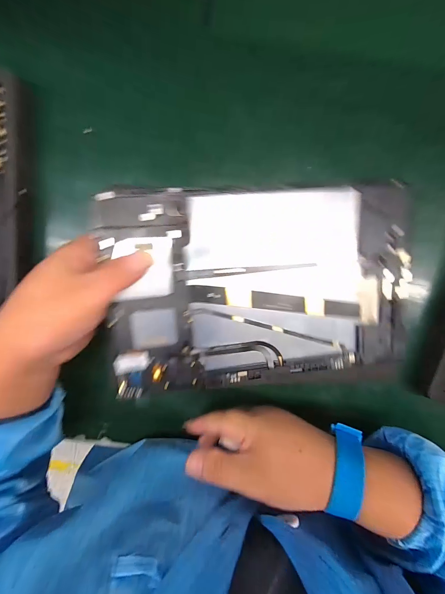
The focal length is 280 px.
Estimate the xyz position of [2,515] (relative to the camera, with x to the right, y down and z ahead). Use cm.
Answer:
(-14.3, 14.2, 17.9)

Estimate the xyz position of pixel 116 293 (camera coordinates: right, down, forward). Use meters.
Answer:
(-0.074, -0.002, 0.193)

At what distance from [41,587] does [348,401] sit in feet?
0.846

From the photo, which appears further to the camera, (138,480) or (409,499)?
(138,480)

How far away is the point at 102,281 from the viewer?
0.615 feet

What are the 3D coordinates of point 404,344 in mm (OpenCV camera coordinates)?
(156, 41, 236)

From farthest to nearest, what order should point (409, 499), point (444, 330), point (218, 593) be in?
point (444, 330) → point (409, 499) → point (218, 593)

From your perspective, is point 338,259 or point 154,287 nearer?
point 154,287

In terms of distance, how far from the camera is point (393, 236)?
222 mm

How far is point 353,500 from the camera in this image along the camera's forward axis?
0.582 feet

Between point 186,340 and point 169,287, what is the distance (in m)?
0.042

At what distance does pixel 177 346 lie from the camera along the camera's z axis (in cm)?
21.3

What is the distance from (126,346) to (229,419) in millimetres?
100

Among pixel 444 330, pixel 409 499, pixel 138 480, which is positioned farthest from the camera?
pixel 444 330

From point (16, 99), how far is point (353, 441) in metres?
0.380

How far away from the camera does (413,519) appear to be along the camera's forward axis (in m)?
0.176

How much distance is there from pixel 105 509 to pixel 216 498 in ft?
0.251

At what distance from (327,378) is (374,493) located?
3.91 inches

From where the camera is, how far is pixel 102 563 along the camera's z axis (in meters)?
0.156

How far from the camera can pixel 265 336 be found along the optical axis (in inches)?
8.79

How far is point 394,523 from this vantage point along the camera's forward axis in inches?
7.13

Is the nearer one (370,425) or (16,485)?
(16,485)

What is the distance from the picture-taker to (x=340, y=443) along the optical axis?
204 mm
